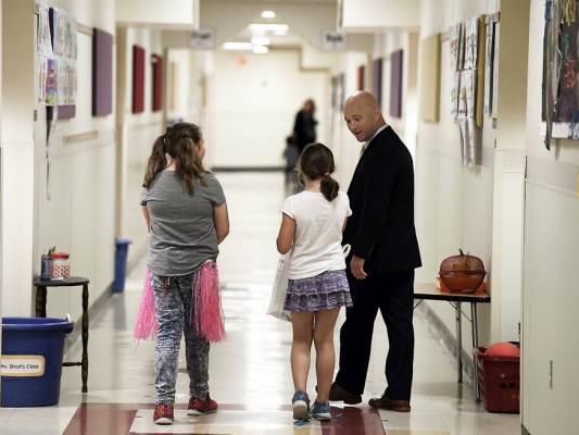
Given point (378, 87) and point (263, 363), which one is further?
point (378, 87)

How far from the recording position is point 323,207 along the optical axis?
830cm

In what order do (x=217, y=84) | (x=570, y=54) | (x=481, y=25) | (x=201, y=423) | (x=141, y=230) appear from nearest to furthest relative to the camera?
(x=570, y=54)
(x=201, y=423)
(x=481, y=25)
(x=141, y=230)
(x=217, y=84)

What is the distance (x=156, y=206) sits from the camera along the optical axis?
825 centimetres

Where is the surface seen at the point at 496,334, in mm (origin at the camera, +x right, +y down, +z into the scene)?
(1076, 605, 9664)

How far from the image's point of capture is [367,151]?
8.89 meters

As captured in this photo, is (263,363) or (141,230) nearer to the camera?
(263,363)

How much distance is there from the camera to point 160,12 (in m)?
15.2

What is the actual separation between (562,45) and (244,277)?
35.3 feet

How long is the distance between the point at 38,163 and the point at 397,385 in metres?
2.36

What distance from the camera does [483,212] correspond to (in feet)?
33.3

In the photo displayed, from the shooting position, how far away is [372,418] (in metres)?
8.90

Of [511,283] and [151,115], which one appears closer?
[511,283]

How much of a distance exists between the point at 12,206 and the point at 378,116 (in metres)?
2.10

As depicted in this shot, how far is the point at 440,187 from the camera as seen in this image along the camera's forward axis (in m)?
13.2

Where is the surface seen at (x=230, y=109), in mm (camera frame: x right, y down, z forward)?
(-1379, -2542, 43766)

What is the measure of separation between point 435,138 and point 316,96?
30.4 meters

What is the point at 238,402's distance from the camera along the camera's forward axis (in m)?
9.39

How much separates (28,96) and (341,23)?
5969mm

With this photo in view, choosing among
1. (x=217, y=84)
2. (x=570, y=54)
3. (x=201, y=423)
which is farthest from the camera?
(x=217, y=84)

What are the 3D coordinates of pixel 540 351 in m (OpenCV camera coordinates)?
(1.03, 0.55, 7.66)

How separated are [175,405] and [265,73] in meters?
34.6

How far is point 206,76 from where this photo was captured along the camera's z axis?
40.7 m
